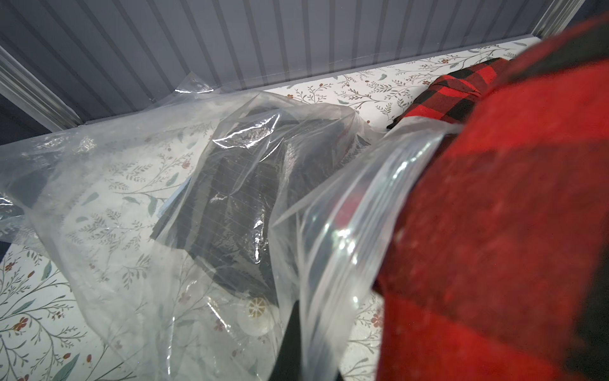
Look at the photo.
**What's the distance to the surface at x=69, y=312 from the camera position in mm?**
It's roughly 287 mm from the lens.

**how far behind the surface at x=165, y=333, depth-wise, is the surface at x=323, y=63 in mm?**
Just about 246 mm.

**How much is the distance from the surface at x=203, y=74 to the surface at x=165, y=333 in mm?**
Best guess: 472 mm.

**From this vantage point, how far off is the surface at x=87, y=220 in mm?**
361 mm, roughly.

**need distance the surface at x=323, y=63 to the surface at x=255, y=351
Report lengths in mm.**
Roughly 537 mm in a straight line.

